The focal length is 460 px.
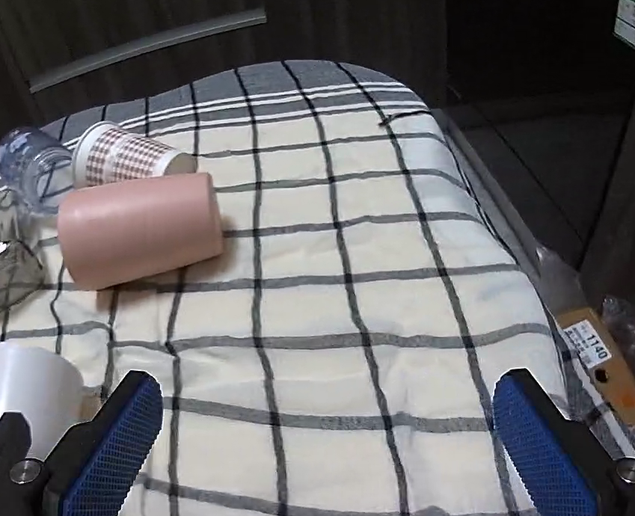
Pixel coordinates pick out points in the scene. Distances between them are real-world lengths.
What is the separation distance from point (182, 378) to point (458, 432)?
156mm

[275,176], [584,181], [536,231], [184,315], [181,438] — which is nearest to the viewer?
[181,438]

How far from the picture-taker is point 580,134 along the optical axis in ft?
1.83

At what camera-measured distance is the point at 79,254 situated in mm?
272

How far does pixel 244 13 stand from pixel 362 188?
0.73 m

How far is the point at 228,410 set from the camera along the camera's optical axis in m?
0.24

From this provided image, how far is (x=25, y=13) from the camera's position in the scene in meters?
0.76

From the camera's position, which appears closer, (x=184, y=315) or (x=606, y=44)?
(x=184, y=315)

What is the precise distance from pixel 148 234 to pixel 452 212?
0.21 metres

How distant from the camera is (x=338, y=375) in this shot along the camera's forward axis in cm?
24.6

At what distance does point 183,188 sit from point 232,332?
0.10 meters

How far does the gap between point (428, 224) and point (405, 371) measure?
4.56 inches

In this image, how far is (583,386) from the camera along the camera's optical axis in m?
0.22

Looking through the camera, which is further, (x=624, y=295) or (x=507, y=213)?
(x=507, y=213)

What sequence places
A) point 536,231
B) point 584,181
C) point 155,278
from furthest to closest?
point 536,231 > point 584,181 > point 155,278

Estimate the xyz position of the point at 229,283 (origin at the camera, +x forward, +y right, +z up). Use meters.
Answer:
(0.304, -0.059, -0.017)

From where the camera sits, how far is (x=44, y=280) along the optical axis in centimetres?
33.1

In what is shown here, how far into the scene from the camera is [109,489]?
81 mm

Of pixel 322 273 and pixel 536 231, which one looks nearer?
pixel 322 273

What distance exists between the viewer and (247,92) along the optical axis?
490 millimetres

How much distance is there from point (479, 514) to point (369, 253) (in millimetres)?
179

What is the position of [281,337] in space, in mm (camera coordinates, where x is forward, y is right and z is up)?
(268, -21, -47)

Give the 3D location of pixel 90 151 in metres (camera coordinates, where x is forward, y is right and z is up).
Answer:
(0.341, -0.188, 0.087)
